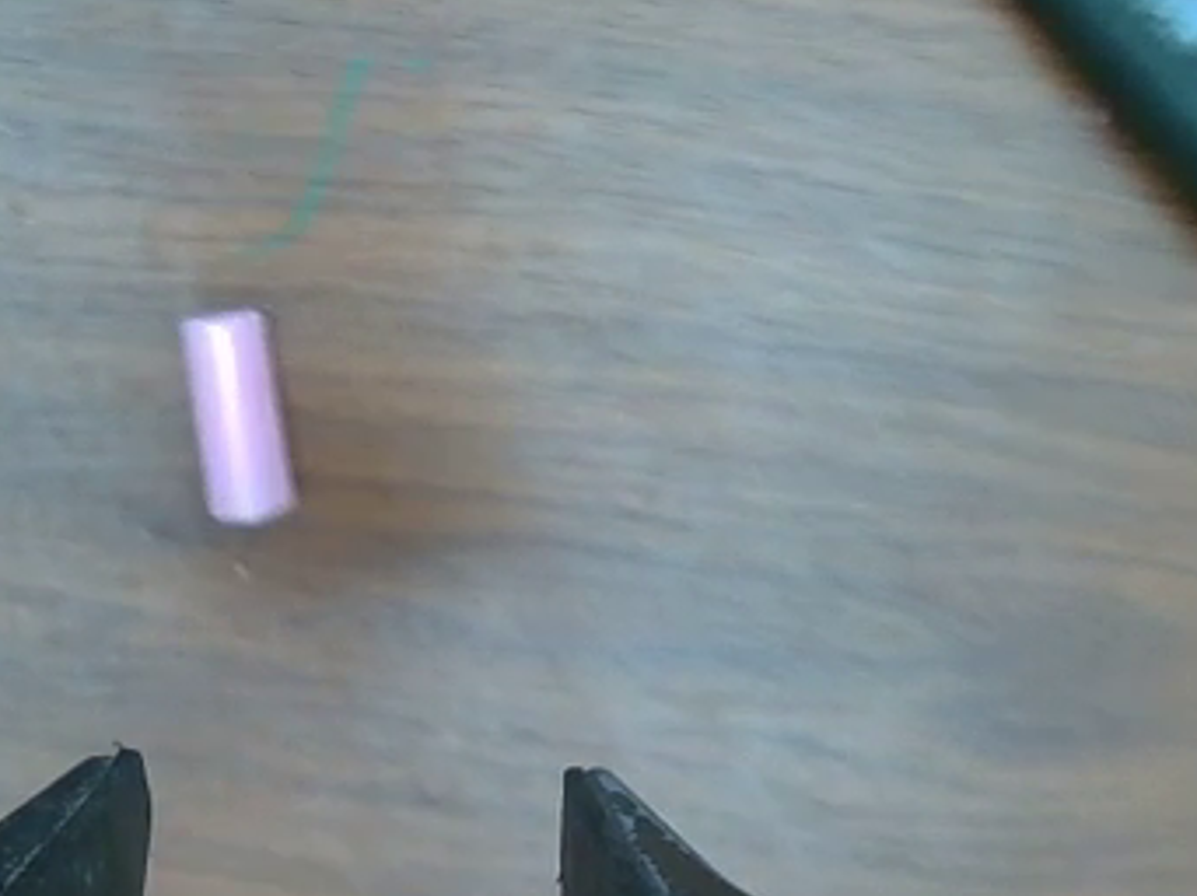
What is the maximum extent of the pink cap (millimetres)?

31

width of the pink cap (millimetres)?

12

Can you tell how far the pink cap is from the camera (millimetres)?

200

